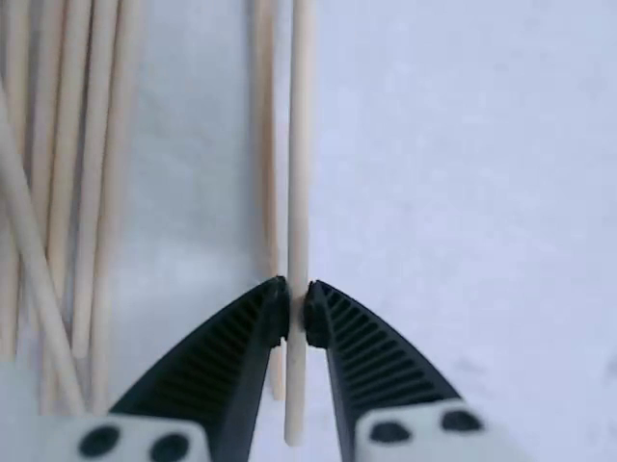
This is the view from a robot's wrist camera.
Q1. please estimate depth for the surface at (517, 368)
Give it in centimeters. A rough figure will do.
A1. about 19 centimeters

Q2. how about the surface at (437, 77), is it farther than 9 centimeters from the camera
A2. yep

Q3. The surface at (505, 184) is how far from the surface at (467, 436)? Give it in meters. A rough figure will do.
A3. about 0.11 meters

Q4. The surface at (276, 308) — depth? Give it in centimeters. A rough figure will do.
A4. about 12 centimeters

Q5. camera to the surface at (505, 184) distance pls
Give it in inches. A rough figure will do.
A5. about 6 inches

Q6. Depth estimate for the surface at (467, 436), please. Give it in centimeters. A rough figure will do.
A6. about 8 centimeters

